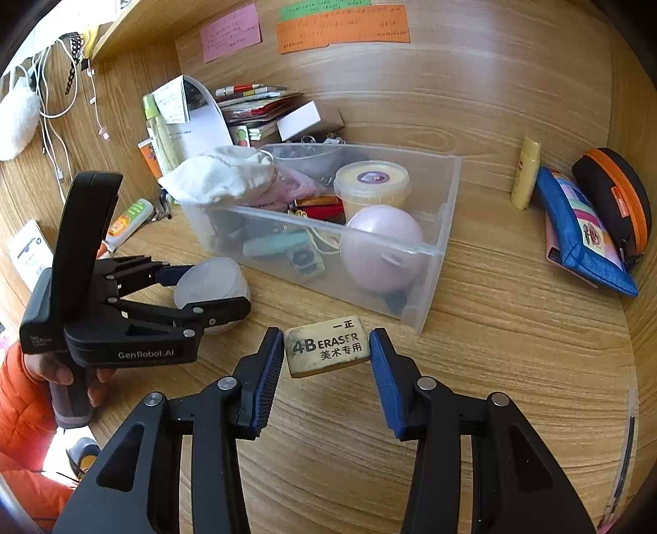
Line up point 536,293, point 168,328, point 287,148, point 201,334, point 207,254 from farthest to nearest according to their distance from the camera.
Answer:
point 287,148 > point 207,254 > point 536,293 > point 201,334 > point 168,328

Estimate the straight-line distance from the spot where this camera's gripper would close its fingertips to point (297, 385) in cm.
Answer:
5.0

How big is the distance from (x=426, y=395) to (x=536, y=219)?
33.3 cm

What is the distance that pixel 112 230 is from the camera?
0.33 m

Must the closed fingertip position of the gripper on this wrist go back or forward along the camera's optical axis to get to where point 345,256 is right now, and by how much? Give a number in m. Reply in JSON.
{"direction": "forward", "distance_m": 0.029}

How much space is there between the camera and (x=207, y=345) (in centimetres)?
18.5

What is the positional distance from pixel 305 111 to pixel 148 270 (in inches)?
10.88

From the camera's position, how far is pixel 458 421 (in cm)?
5.7

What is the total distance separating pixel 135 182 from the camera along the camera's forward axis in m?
0.37

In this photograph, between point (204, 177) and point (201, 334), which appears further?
point (204, 177)

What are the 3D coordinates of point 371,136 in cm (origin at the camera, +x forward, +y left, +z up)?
(34.8, -7.2, 21.1)

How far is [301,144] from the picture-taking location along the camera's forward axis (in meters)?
0.29

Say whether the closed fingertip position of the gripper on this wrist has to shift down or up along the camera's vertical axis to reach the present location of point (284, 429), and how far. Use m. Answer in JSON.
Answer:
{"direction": "down", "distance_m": 0.060}

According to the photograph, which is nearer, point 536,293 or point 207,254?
point 536,293

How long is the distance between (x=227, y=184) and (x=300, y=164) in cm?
15.5

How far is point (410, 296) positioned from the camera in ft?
0.50

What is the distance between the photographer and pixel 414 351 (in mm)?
162

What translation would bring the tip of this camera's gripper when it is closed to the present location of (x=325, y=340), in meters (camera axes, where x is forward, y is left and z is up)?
(-0.012, 0.001, 0.004)

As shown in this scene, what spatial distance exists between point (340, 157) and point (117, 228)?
391mm

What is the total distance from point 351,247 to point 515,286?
166mm

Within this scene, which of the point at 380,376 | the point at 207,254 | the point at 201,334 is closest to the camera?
the point at 380,376

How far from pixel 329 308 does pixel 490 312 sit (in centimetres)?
13.4

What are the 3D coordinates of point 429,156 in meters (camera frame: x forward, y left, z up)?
(0.223, -0.106, 0.118)

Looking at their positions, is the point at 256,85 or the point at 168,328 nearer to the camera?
the point at 168,328

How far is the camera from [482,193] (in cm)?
30.3

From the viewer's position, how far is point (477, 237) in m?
0.24

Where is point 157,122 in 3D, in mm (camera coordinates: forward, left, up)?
(294, 275, 248)
